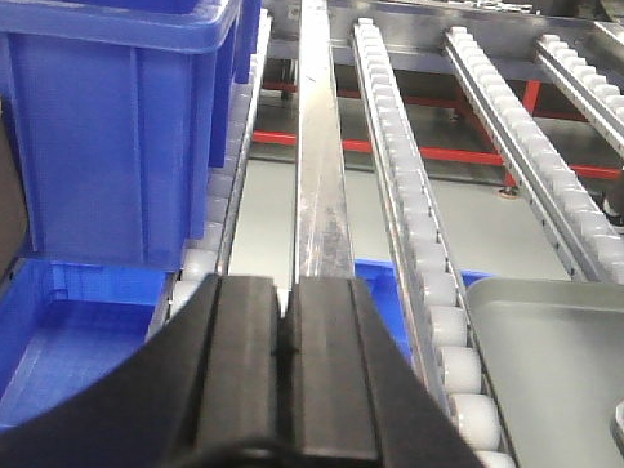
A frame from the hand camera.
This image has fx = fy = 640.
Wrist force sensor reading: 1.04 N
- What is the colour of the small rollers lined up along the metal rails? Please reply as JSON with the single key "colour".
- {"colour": "white"}
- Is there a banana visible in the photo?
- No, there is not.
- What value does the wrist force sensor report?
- 1.04 N
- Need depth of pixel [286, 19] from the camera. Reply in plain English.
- From where the picture was taken, pixel [286, 19] is about 95.4 cm away.
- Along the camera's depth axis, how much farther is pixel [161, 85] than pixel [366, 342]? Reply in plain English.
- Pixel [161, 85] sits deeper in the scene than pixel [366, 342], by 23.4 cm.
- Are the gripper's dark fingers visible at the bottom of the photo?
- Yes, the gripper's dark fingers are visible at the bottom of the photo.
